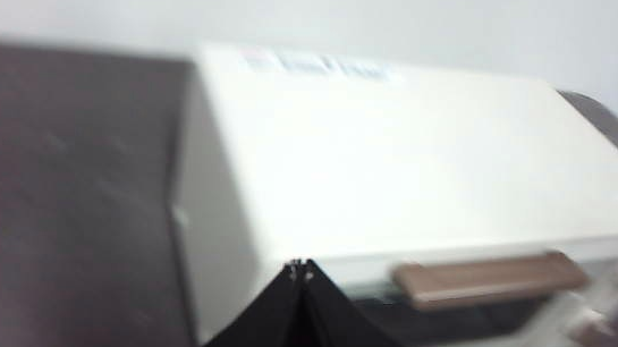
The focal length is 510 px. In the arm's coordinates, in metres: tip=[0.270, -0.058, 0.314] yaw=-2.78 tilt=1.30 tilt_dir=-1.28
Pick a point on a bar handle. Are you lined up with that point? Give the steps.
Bar handle: at (488, 278)
Spot straight below the gripper: below the image
Error right in the image ~ 0.143 m
Error up in the image ~ 0.129 m
Image right, in the arm's axes = (cos(yaw), sin(yaw)) = (cos(-2.78), sin(-2.78)) = (-0.935, -0.354)
Image up, in the arm's axes = (-sin(yaw), cos(yaw)) = (0.354, -0.935)
Move = error right * image right + error up * image up = 0.143 * (-0.935, -0.354) + 0.129 * (0.354, -0.935) = (-0.088, -0.171) m
Goal = tip + move = (0.270, -0.058) + (-0.088, -0.171) = (0.182, -0.229) m
Distance to move = sqrt((-0.088)**2 + (-0.171)**2) = 0.192 m
Lined up (within 0.02 m)? 0.192 >= 0.02, so no
